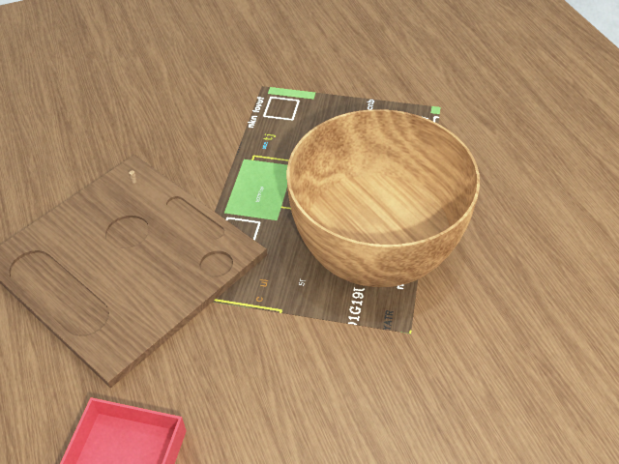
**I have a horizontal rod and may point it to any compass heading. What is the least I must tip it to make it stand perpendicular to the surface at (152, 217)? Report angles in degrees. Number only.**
89

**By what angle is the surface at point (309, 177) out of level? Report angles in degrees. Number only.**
76

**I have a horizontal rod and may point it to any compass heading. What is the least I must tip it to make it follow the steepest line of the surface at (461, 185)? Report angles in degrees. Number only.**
81

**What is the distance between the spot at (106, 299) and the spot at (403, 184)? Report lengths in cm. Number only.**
31

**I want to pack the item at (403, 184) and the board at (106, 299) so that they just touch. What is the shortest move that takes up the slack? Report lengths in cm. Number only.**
3

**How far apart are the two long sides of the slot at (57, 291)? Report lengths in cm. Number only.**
4

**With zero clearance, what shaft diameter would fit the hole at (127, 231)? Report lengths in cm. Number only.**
4

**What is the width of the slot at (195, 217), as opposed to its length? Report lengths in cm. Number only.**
2

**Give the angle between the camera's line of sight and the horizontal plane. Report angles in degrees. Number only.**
50

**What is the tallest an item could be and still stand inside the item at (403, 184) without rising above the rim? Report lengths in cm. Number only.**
7

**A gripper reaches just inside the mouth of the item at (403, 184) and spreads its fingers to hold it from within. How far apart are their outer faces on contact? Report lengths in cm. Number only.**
16

